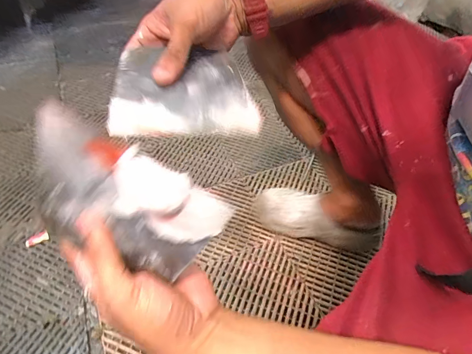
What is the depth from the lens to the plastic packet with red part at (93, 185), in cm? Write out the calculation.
Opposite edges: (36, 112), (224, 226)
True size across the line of sight: about 15.9 cm
Apparent size = sqrt((224 - 36)^2 + (226 - 112)^2) = 220 px
Focal length: about 320 px
Depth = focal length * true size / apparent size = 320 * 15.9 / 220 = 23.1 cm
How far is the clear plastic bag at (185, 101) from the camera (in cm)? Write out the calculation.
Opposite edges: (108, 108), (257, 106)
True size across the line of sight: about 15.1 cm
Apparent size = sqrt((257 - 108)^2 + (108 - 106)^2) = 149 px
Depth = focal length * true size / apparent size = 320 * 15.1 / 149 = 32.4 cm
